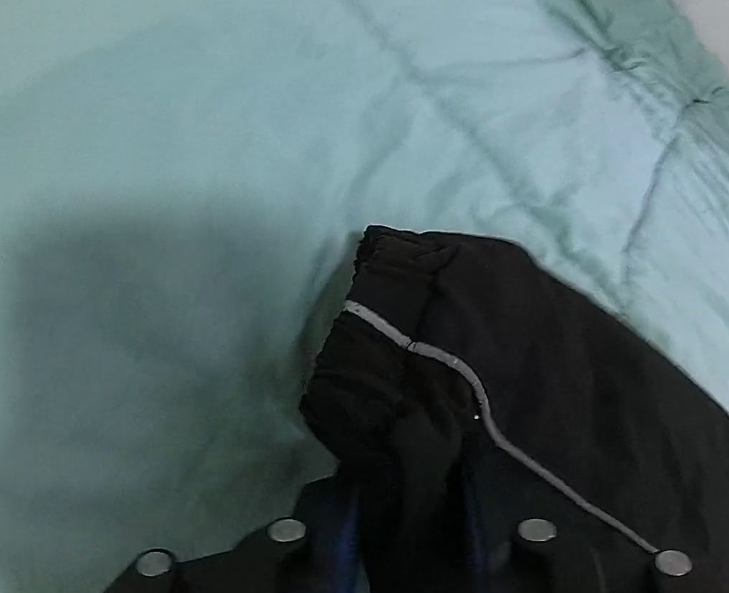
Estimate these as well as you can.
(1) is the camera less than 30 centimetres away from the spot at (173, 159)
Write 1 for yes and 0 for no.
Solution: 1
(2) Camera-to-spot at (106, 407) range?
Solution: roughly 10.1 centimetres
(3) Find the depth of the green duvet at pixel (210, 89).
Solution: roughly 15.4 centimetres
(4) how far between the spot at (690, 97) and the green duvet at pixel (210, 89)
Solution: roughly 56.6 centimetres
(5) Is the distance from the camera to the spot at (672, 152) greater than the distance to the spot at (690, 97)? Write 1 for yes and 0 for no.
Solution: 0
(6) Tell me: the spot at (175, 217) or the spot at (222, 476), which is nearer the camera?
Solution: the spot at (222, 476)
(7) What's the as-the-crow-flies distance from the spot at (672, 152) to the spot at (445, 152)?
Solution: roughly 32.5 centimetres
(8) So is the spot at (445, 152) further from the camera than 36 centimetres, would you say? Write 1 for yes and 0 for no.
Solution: 0
